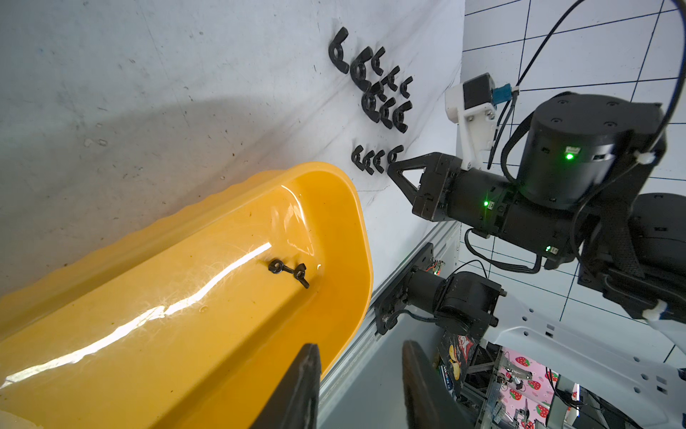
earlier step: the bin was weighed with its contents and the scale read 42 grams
Prompt: I'd like the distance from the camera to pixel column 219, row 159.
Response: It's about 6.8 inches away.

Prompt: What's the distance from my viewpoint to pixel column 207, row 122?
Response: Approximately 6.4 inches.

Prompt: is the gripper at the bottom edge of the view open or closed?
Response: it's open

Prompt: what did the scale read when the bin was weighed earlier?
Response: the scale read 42 grams.

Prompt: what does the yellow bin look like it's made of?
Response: it looks like it's made of shiny plastic.

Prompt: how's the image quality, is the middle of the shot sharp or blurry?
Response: fairly sharp and well lit

